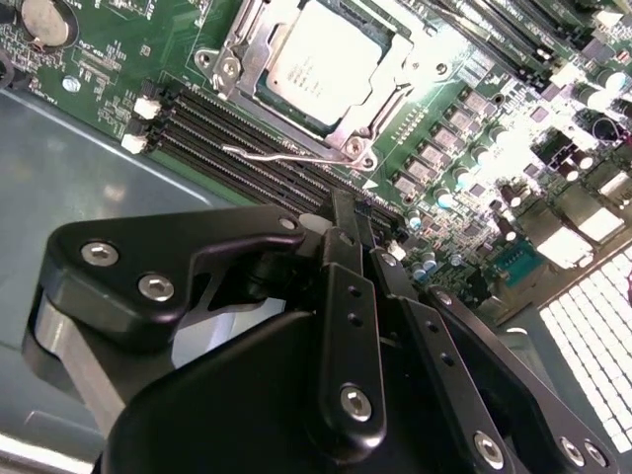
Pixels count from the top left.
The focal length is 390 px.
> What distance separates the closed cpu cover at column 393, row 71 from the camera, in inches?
6.8 inches
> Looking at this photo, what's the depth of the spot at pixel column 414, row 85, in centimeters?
17.8 centimeters
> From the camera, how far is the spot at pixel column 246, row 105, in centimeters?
19.0 centimeters
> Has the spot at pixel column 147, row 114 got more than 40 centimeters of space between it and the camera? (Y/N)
N
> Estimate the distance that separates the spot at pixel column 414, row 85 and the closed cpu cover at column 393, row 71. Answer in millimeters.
12 millimeters
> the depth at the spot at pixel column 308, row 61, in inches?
6.8 inches
